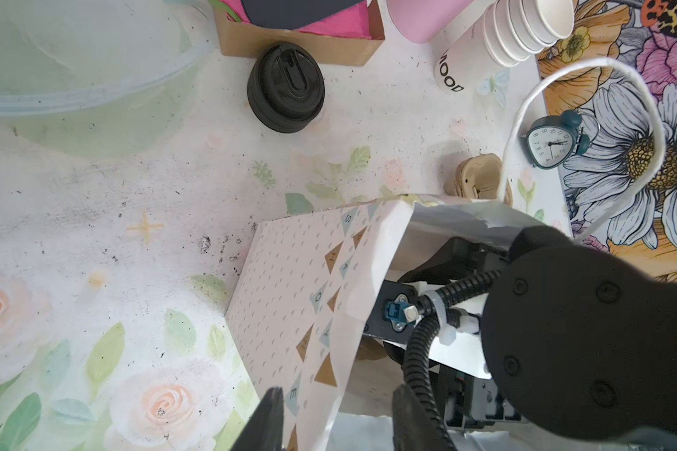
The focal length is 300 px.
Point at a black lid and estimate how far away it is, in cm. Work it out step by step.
Location: (285, 79)
Edge pixels: (257, 116), (313, 60)
Apparent span = √((313 - 257)² + (116 - 60)²) = 79 px
Real span ≈ 9.2 cm
Depth = focal length × real span / apparent span = 300 × 9.2 / 79 = 34.9 cm
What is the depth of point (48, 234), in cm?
27.8
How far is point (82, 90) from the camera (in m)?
0.299
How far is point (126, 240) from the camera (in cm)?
30.5
